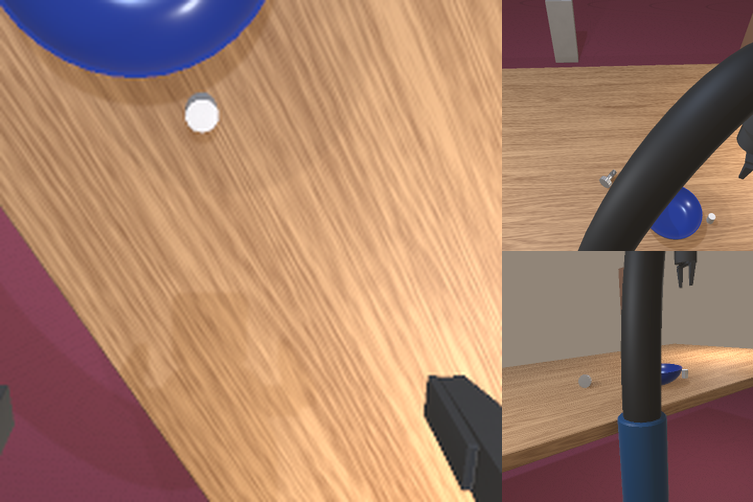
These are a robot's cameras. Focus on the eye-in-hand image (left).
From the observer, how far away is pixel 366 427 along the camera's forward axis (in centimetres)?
47.1

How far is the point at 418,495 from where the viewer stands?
1.653 feet

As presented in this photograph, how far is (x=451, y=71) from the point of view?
363mm

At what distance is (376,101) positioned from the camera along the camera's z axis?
0.366 metres

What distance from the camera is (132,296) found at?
1.333 feet

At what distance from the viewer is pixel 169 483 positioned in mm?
1326
